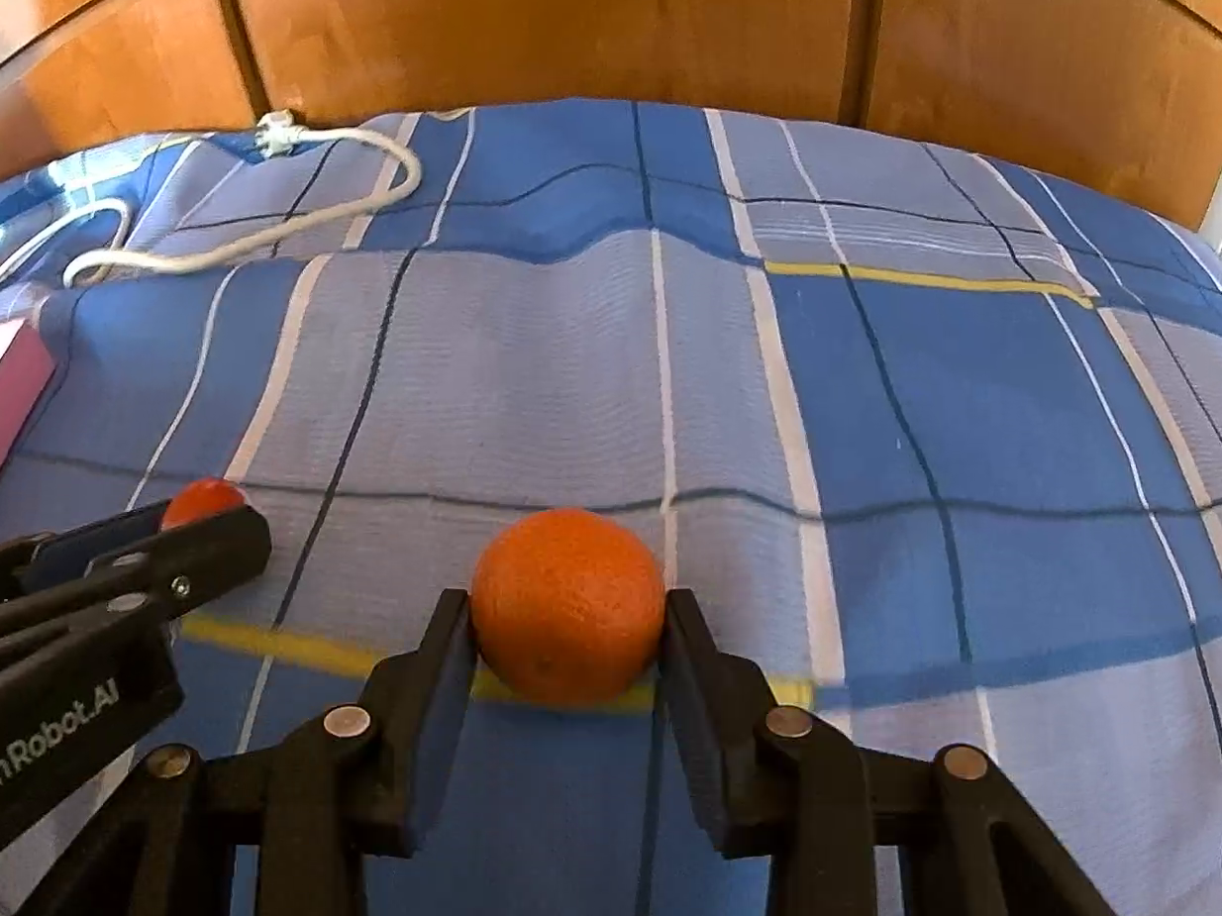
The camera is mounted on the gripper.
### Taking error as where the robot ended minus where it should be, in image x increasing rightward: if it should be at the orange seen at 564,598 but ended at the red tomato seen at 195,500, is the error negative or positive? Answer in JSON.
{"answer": "negative"}

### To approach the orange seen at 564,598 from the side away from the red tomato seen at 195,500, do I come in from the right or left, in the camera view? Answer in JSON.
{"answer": "right"}

